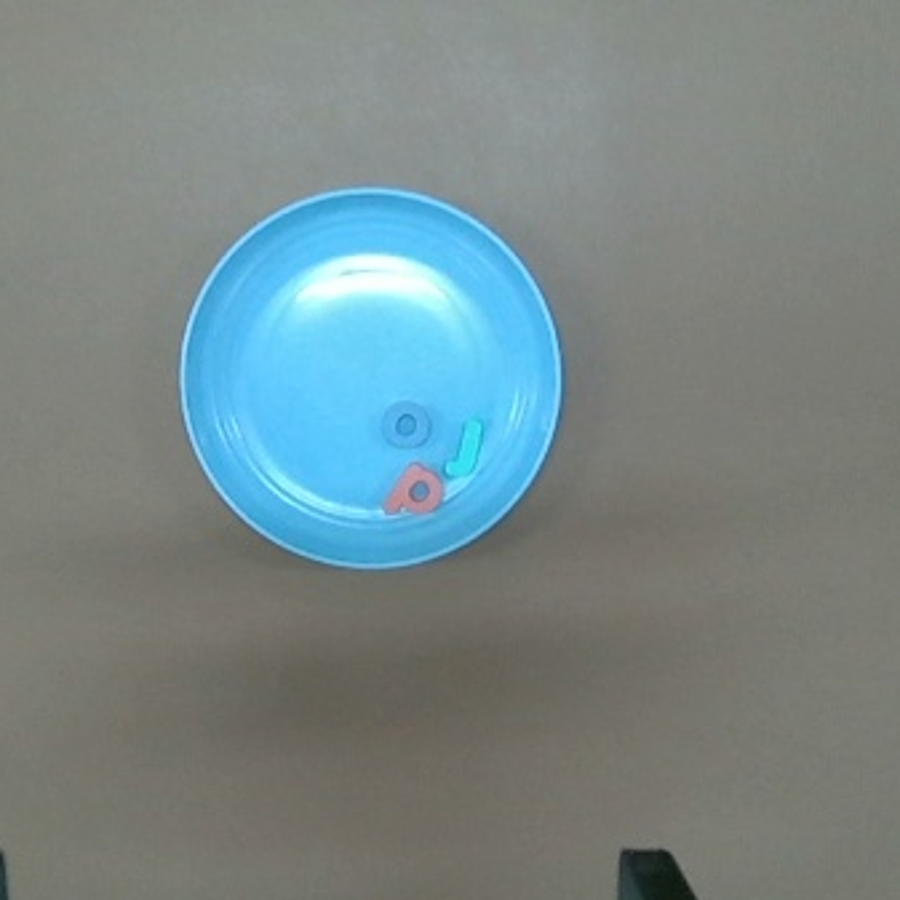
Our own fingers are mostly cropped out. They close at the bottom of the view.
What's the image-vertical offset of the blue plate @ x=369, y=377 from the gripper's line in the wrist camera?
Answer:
8.3cm up
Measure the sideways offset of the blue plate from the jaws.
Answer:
0.3cm right
